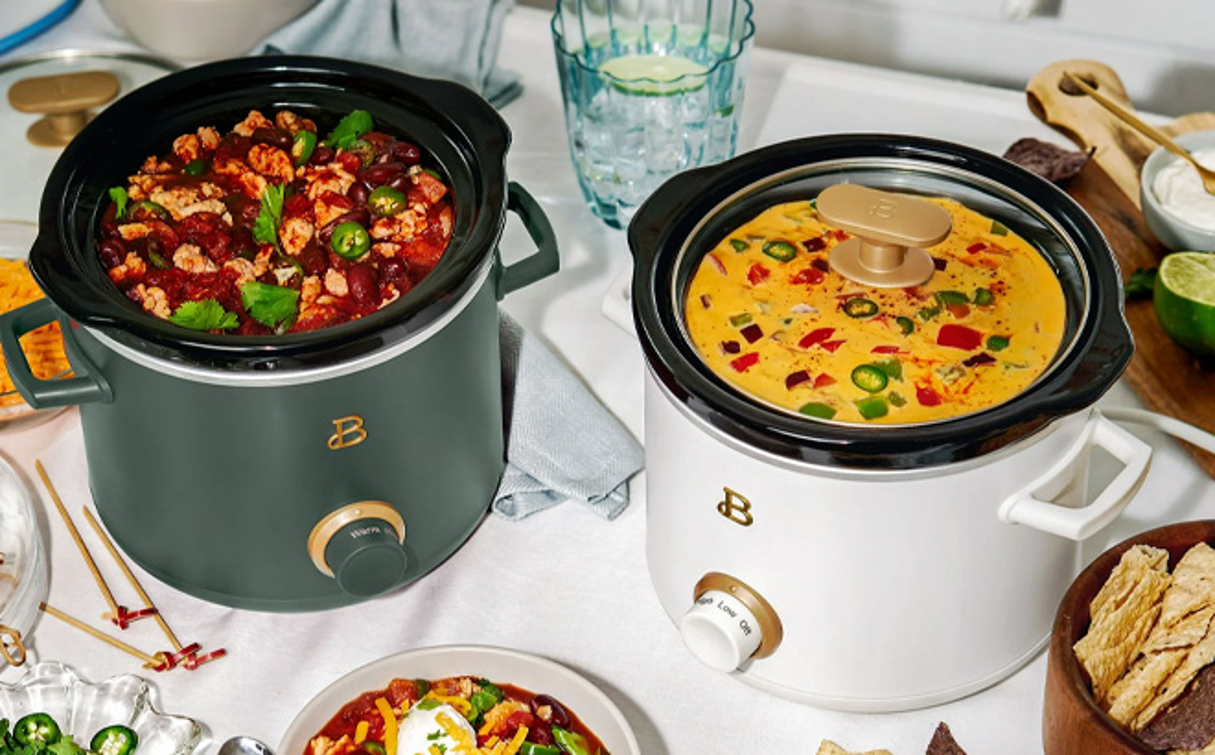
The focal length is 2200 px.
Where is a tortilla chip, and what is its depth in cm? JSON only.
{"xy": [1123, 617], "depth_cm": 89.4}
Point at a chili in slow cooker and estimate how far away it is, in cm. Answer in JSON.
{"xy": [275, 225], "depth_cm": 101.7}
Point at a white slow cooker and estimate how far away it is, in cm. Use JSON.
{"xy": [873, 499], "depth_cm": 88.4}
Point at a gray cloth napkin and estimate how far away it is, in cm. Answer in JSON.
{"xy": [556, 435], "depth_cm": 110.1}
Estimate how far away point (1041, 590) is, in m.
0.950
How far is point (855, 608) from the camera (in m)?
0.922
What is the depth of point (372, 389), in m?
0.944
